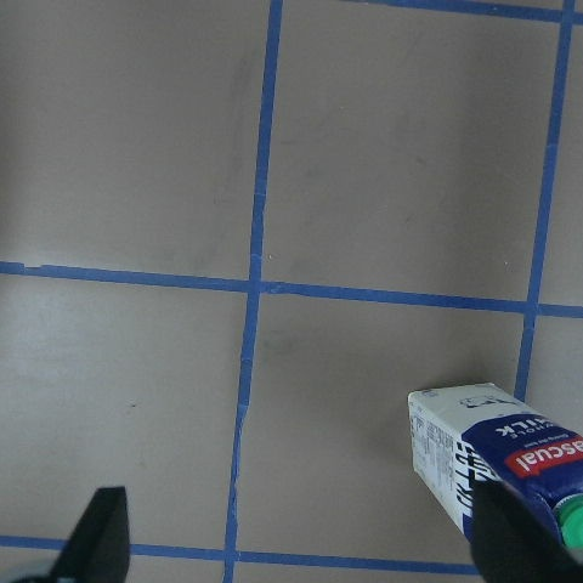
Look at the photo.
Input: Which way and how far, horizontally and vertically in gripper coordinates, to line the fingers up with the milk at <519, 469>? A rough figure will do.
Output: right: 14 centimetres / down: 6 centimetres
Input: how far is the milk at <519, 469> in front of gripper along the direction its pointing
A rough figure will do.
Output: roughly 16 centimetres
